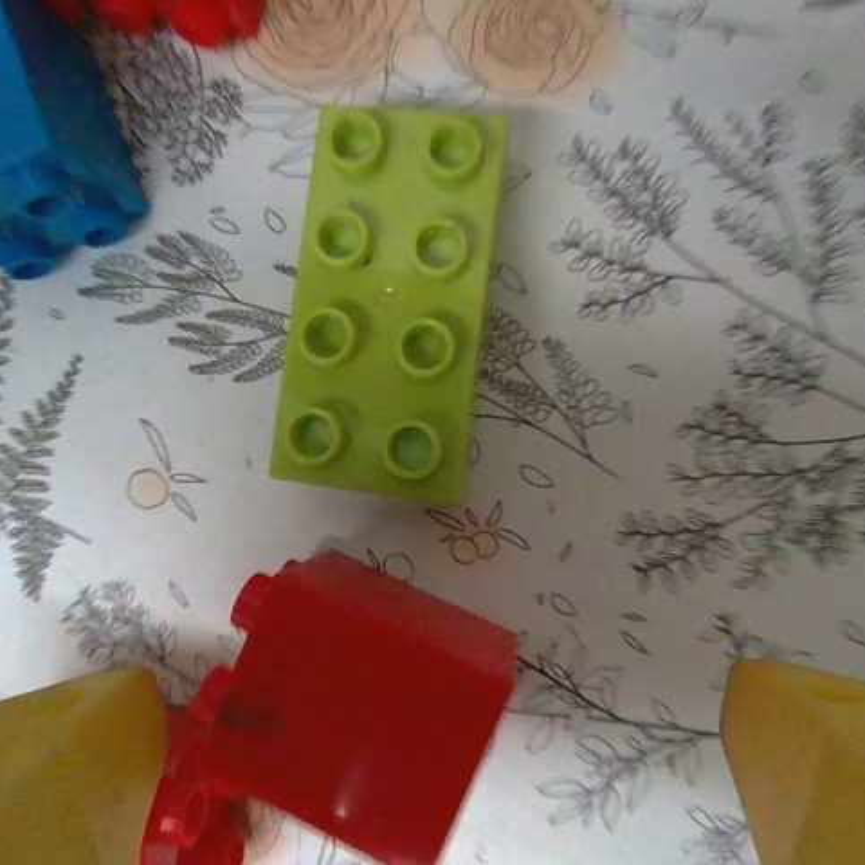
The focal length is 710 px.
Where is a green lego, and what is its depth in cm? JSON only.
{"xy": [397, 256], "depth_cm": 11.4}
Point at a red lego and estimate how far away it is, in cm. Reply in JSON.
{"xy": [352, 716], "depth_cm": 10.1}
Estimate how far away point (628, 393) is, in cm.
12.8
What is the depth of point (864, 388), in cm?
12.3
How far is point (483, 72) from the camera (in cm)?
13.4
